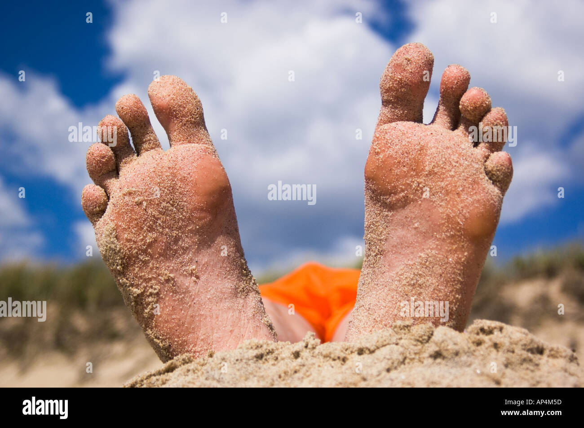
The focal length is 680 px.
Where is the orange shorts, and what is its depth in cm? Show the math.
Pixel: (316, 294)
Edge pixels: (259, 286), (354, 299)
Apparent size = √((354 - 259)² + (299 - 286)²) = 96 px
True size ≈ 17.0 cm
Distance = focal length × true size / apparent size = 680 × 17.0 / 96 = 120.4 cm
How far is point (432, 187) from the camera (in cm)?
87.2
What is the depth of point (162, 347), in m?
0.879
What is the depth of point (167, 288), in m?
0.886
